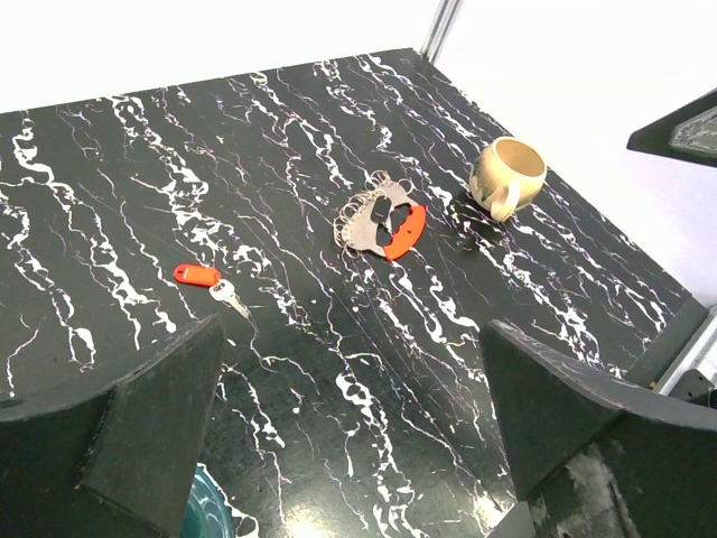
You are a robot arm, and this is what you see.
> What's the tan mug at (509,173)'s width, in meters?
Close to 0.113 meters.
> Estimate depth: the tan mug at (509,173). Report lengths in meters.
Roughly 0.594 meters from the viewpoint.
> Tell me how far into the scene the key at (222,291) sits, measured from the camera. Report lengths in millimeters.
Estimated at 473 millimeters.
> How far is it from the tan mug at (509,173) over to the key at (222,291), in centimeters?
About 40.4 centimeters apart.
